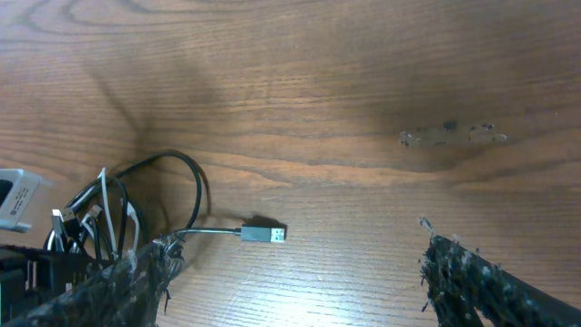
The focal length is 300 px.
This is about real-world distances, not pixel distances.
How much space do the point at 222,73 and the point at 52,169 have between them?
0.851ft

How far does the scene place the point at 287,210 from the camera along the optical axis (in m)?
0.278

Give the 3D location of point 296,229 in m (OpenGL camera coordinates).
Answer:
(0.005, -0.061, -0.272)

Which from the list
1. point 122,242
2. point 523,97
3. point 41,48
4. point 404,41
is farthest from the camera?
point 41,48

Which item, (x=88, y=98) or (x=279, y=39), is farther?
(x=88, y=98)

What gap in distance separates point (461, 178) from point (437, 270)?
7.42 inches

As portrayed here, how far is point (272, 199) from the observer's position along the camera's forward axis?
284 mm

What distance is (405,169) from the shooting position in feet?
0.839

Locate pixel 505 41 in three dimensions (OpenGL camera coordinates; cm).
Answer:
(18.5, 10.5, -25.2)

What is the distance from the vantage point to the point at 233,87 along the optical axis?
0.320 metres

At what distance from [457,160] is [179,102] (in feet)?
0.948

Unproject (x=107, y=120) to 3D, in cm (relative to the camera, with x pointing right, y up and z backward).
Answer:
(-22.9, 5.3, -36.3)

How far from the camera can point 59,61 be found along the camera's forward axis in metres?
0.409

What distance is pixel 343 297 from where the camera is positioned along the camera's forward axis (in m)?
0.250

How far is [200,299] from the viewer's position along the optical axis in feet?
0.938

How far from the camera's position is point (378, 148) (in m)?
0.266

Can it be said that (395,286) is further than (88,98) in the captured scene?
No

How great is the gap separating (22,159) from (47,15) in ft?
0.724

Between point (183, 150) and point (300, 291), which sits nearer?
point (300, 291)

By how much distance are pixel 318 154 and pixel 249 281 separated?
0.444ft

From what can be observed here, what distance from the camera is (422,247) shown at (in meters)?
0.241

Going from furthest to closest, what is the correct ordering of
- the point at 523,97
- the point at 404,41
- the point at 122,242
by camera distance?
1. the point at 122,242
2. the point at 404,41
3. the point at 523,97

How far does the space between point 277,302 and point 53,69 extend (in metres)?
0.438
